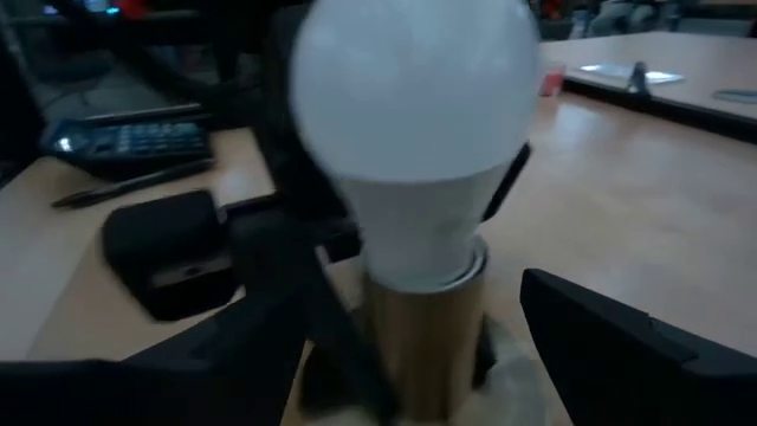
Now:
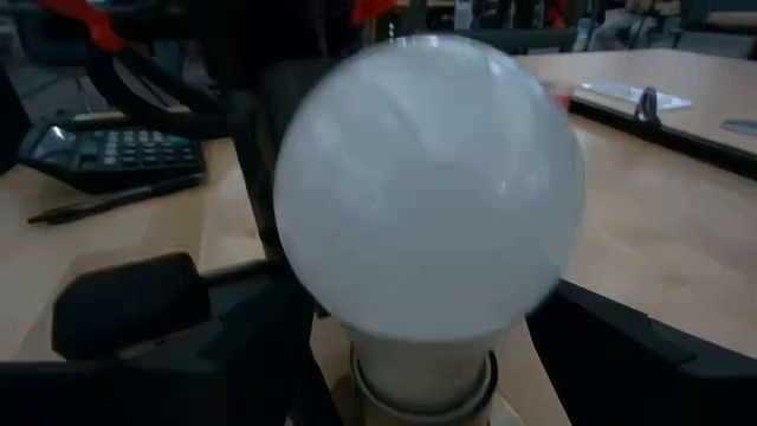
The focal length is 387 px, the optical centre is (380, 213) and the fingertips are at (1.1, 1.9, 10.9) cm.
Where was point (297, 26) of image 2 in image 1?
out of view
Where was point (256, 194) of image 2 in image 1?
[268, 138]
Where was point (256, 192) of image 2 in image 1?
[268, 135]
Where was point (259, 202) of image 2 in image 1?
[272, 143]
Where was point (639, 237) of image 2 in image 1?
[633, 193]
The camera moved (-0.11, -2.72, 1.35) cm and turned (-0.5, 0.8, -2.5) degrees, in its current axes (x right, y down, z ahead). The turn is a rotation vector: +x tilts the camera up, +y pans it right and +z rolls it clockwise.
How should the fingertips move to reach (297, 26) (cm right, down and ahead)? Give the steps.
Same point in image 1: out of view, so can't triangulate
Estimated depth ≈ 15.4 cm
Right of the camera = (x - centre x) × depth / focal length = (297 - 380) × 15.4 / 387 = -3.3 cm
Down from the camera = (y - centre y) × depth / focal length = (26 - 213) × 15.4 / 387 = -7.4 cm
Offset = (right, down, depth) - fingertips = (-3.3, -7.4, 15.4) - (1.1, 1.9, 10.9) = (-4.4, -9.3, 4.5) cm
Between the fingers? no
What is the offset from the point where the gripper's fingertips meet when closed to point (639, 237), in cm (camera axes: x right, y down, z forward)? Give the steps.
Same point in image 1: (633, 193)
Lens distortion: small
With the camera's turn undone = (633, 193) rotated by (0.5, -0.8, 2.5) degrees = (626, 201)
Parallax in y = 201 - 237 = -36 px
Pixels from centre = 201 - 213 = -12 px
Depth = (focal length × move down - pixels from centre × move ahead) / parallax = (387 × (-2.72) - (-12) × 1.35) / (-36) = (-1052.64 - (-16.2)) / (-36) = -1036.44 / (-36) = 28.8 cm
Right of the camera ≈ 19.5 cm
Down from the camera ≈ 1.7 cm
Offset = (right, down, depth) - fingertips = (19.5, 1.7, 28.8) - (1.1, 1.9, 10.9) = (18.4, -0.2, 17.9) cm
Between the fingers? no
